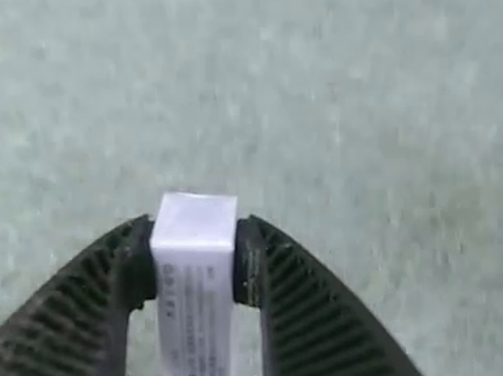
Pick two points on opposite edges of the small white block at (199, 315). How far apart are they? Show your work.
Physical span ≈ 1.7 cm
Opposite edges: (158, 315), (232, 316)
Apparent span = √((232 − 158)² + (316 − 315)²) = 74 px
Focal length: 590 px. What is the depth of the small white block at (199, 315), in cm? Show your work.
Depth = focal length × physical span / apparent span = 590 × 1.7 / 74 = 13.6 cm
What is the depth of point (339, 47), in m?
0.32
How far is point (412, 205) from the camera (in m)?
0.30
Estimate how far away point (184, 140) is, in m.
0.30
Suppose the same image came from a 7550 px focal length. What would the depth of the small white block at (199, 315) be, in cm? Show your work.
Depth = focal length × physical span / apparent span = 7550 × 1.7 / 74 = 173.4 cm
